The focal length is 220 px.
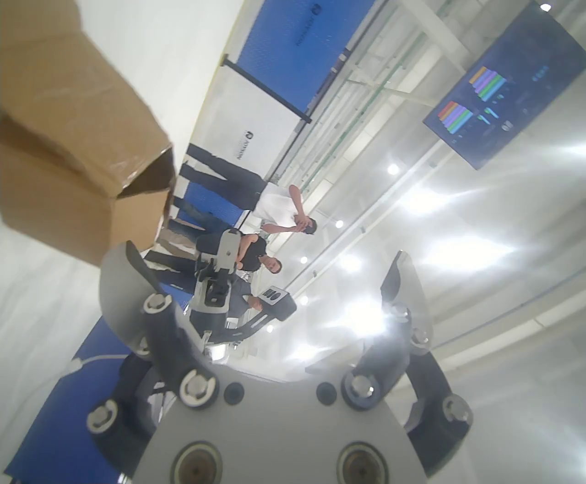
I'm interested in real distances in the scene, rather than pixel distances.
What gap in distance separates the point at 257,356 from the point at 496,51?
7626 mm

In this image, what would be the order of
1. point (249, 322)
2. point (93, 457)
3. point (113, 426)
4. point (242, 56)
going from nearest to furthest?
1. point (113, 426)
2. point (249, 322)
3. point (93, 457)
4. point (242, 56)

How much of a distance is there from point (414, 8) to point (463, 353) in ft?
18.520

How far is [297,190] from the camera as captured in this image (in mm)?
2117

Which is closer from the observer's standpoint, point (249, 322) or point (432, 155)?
point (249, 322)

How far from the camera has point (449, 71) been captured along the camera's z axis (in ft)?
10.320

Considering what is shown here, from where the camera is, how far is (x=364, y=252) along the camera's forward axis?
4934 millimetres

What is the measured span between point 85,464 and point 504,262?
5182 millimetres

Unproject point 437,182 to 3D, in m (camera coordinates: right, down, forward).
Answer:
(2.680, -1.038, 3.754)

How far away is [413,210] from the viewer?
163.11 inches

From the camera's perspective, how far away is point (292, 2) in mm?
2059

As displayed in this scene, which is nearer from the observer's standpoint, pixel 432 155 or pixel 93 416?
pixel 93 416

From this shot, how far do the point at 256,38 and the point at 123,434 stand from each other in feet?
10.386

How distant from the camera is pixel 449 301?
428.9 cm

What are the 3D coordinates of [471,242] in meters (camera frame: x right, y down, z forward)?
(3.244, 0.006, 3.666)

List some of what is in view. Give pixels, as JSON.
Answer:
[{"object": "carton", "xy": [68, 136]}]

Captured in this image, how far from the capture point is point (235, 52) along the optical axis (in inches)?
92.91

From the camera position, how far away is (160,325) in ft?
0.246
